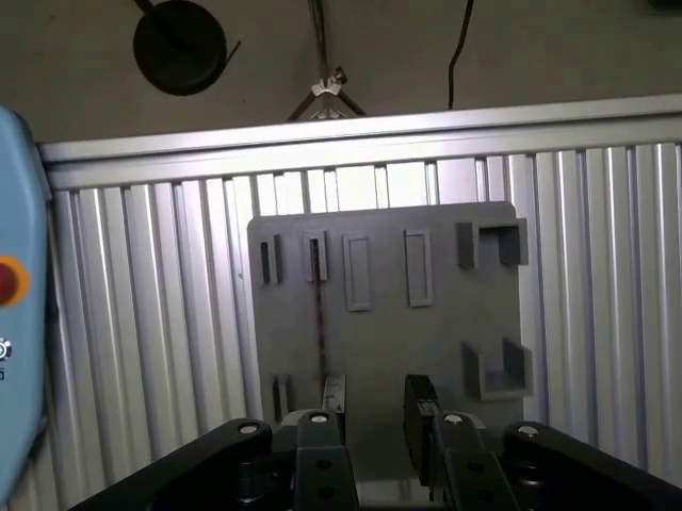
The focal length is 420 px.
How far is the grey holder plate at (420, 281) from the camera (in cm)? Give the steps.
True size ~ 21.5 cm
Opposite edges: (385, 210), (403, 478)
Size in pixels = sqrt((403 - 385)**2 + (478 - 210)**2) = 269 px
Depth = focal length * true size / size in pixels = 420 * 21.5 / 269 = 33.6 cm
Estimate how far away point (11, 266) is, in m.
0.292
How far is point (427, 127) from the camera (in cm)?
32.5
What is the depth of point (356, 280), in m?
0.317
